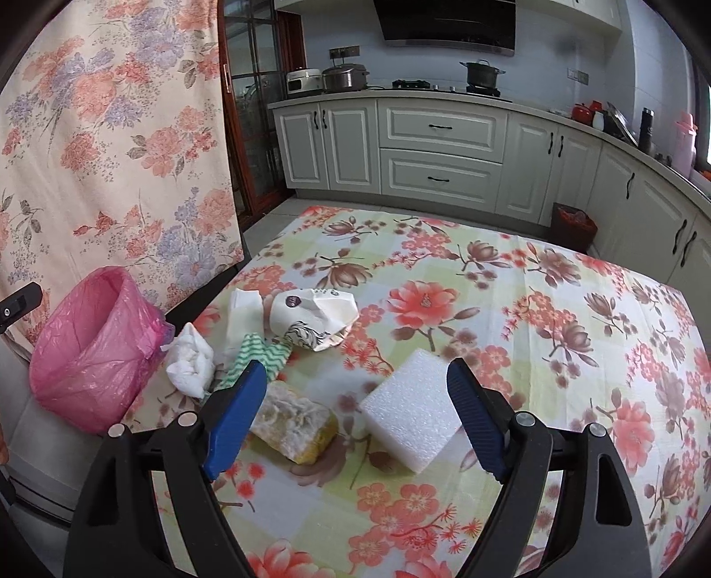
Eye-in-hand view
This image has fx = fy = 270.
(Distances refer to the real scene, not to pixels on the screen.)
- Calculate the distance from point (292, 276) to point (409, 249). Roughly is fine.
- 16 cm.
- So how far away from us is point (409, 249) in this picture? Roughly is fine.
- 37 cm.
- What's the z-distance of point (253, 102) from the camera? Roughly is fine.
- 162 cm.
- distance camera point (256, 225)
Roughly is fine.
- 183 cm.
- What's the range from the camera to point (443, 230)? Roughly is fine.
- 40 cm.
- If I'm looking through this camera, how far away is point (292, 276)? Roughly is fine.
- 35 cm.
- Which is closer to where the photo was taken from, point (392, 462) or point (185, 275)?
- Point (392, 462).
- Estimate the true distance between point (185, 275) and point (253, 102). Roughly is fine.
- 181 cm.
